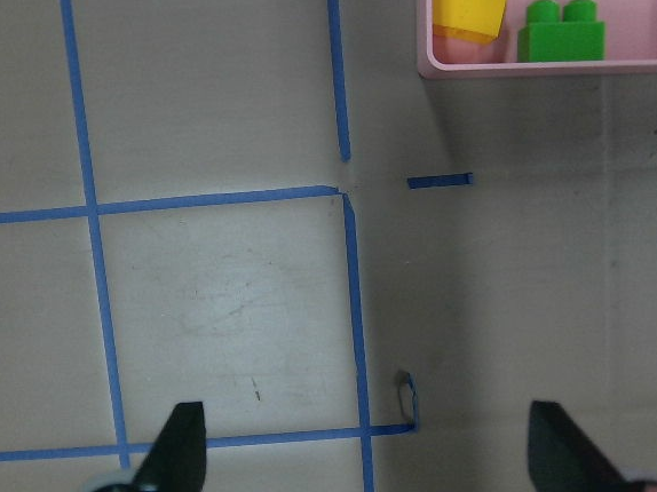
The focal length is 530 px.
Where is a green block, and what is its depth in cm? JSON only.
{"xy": [548, 39], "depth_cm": 44.6}
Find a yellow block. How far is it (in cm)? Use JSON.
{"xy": [467, 8], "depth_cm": 44.5}
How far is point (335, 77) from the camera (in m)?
0.48
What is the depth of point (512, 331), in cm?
50.8
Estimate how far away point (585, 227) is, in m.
0.50
